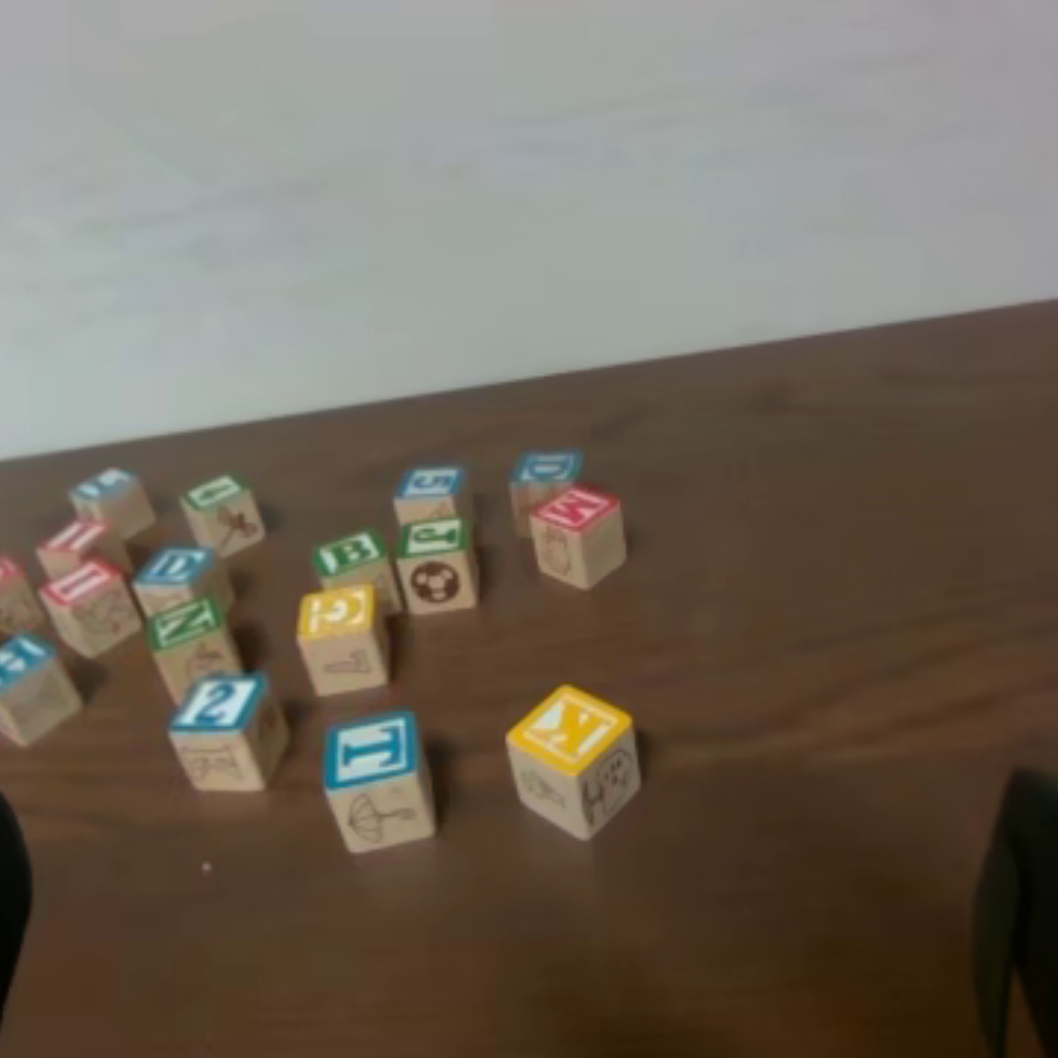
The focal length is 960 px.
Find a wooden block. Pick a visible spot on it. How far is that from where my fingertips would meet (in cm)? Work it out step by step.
Where the fingertips would meet: at (485, 874), depth ≈ 9.5 cm
Wooden block: at (571, 739), depth ≈ 29.4 cm
Forward = object depth - fingertip depth = 29.4 - 9.5 = 19.9 cm
Right of the fingertips ≈ 2.6 cm
Down from the fingertips ≈ 3.1 cm
Straight-line distance = sqrt(forward^2 + right^2 + down^2) = sqrt(19.9^2 + 2.6^2 + 3.1^2) = 20.3 cm
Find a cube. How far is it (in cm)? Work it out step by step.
Pixel: (224, 724)
Edges: (171, 731), (286, 731)
Size in pixels = 286 - 171 = 115 px
Real size ≈ 4.1 cm
Distance = focal length * real size / size in pixels = 960 * 4.1 / 115 = 34.2 cm
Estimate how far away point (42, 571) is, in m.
0.519
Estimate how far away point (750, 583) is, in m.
0.391
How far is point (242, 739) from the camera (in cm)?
32.9
